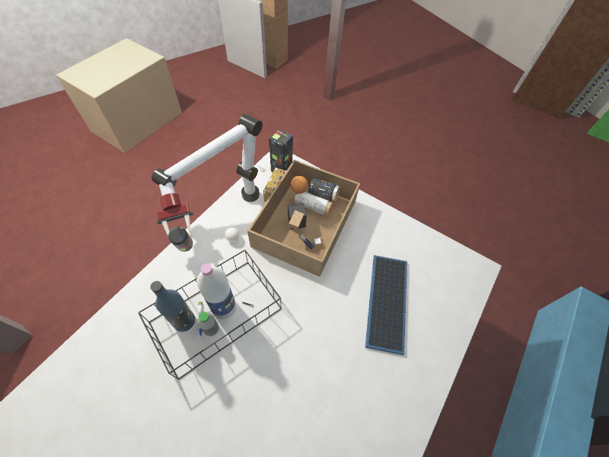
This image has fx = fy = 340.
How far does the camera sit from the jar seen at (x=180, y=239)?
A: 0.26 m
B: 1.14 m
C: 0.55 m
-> B: 1.14 m
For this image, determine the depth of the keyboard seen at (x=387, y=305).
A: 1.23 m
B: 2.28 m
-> A: 1.23 m
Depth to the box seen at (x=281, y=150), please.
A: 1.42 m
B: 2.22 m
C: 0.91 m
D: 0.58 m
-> A: 1.42 m
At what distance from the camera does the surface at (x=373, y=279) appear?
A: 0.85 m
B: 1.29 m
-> B: 1.29 m
